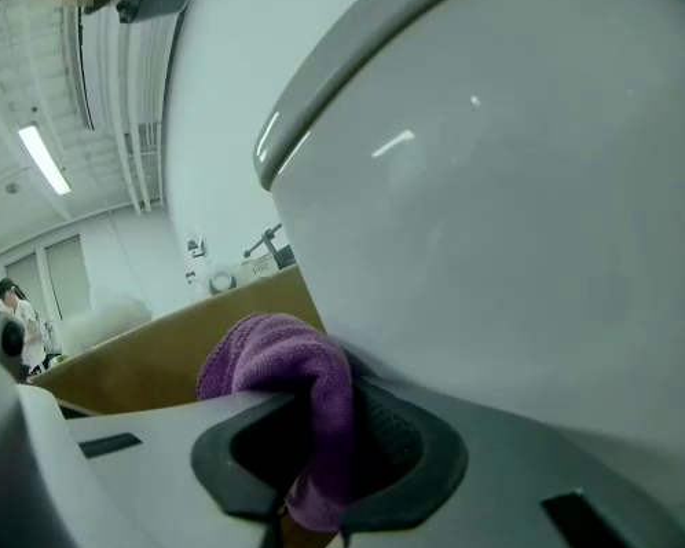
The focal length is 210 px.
The white toilet located at <516, 201> is less than 3 cm from camera, true?

No.

Tell me the distance from the viewpoint to the purple cloth located at <289, 364>. Measure in centimetres. Just the number.

8.7

What distance separates the point at <339, 292> from the camera in centimetres? Just the number.

10.0

I want to know how far the white toilet located at <516, 201> is from the purple cloth located at <289, 364>. Measure in centimetres. Just the number.

10.0

